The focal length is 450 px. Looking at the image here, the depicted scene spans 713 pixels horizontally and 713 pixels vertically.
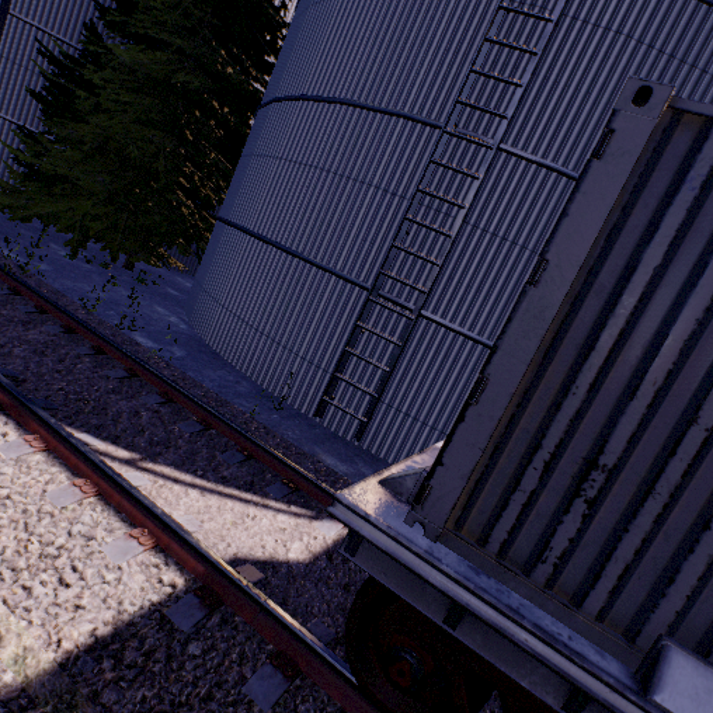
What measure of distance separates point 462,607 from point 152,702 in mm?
1937

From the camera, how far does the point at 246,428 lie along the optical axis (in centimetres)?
676

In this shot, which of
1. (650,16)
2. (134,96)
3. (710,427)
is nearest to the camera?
(710,427)

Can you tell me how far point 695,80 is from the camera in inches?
278

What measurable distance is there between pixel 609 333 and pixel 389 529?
159 cm

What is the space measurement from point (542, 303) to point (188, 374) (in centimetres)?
736

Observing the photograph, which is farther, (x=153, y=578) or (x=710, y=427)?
(x=153, y=578)

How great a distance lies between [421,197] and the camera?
7915 mm

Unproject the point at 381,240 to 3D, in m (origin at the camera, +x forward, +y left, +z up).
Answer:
(8.51, -0.49, 2.15)

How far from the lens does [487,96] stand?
7804 millimetres

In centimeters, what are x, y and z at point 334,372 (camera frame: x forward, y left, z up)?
(836, 38, -31)

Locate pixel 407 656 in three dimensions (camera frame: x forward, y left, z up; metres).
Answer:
(2.57, -0.31, -1.79)

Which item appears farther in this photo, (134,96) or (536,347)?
(134,96)

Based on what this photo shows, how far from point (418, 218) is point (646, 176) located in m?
6.20

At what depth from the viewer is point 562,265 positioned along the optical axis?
2319 millimetres

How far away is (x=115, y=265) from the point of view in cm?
1529

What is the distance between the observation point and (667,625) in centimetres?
205

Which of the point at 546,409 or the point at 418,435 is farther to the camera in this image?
the point at 418,435

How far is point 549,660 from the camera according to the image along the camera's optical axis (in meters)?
2.09

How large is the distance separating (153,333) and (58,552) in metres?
7.19

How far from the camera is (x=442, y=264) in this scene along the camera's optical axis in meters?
7.73

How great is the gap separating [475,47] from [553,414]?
8.01m

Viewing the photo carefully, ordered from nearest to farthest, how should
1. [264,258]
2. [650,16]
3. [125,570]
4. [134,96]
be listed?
[125,570] → [650,16] → [264,258] → [134,96]
